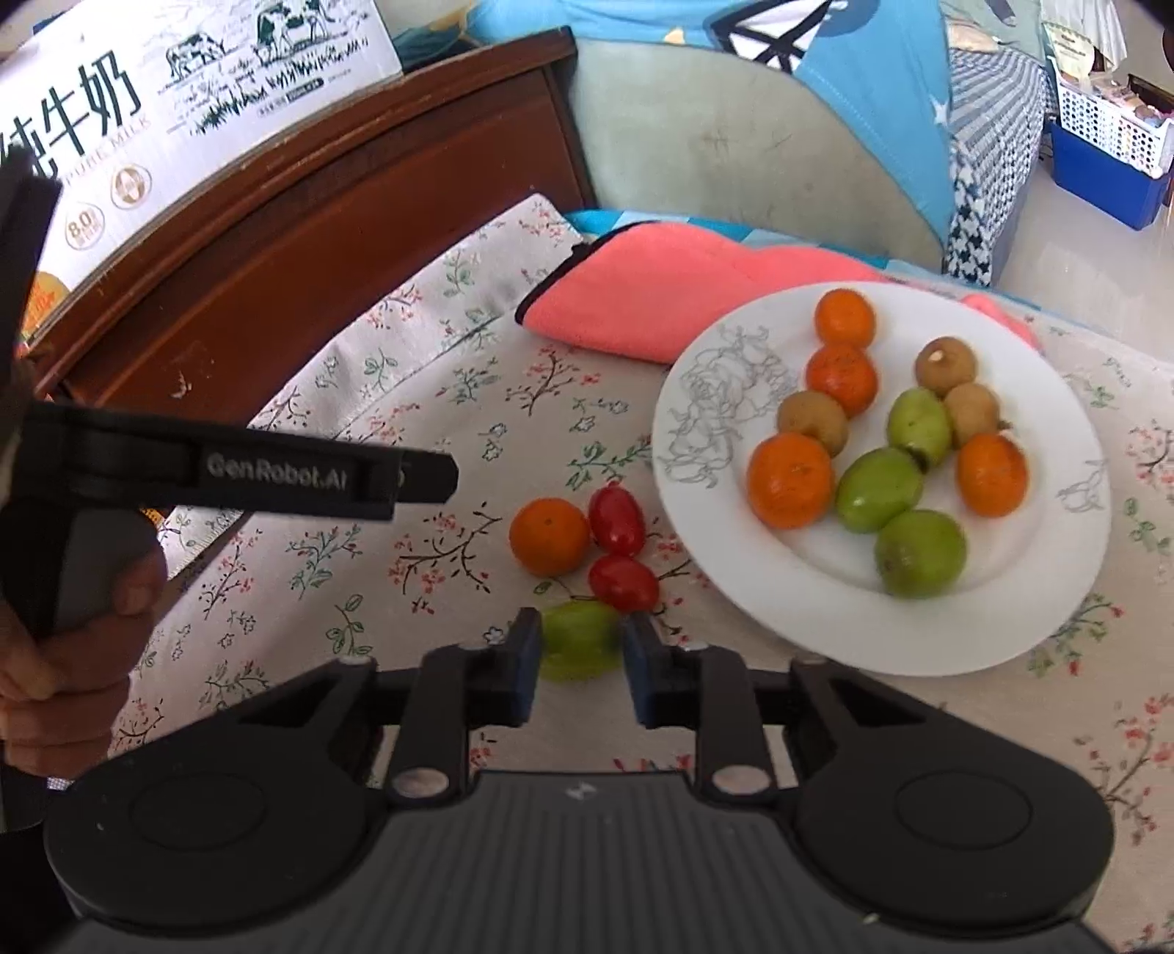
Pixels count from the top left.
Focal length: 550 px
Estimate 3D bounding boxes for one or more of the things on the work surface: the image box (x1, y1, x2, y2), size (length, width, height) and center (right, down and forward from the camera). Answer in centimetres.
- red cherry tomato: [588, 484, 646, 556], [2.6, 2.0, 1.6], [1.2, 1.9, 21.1] cm

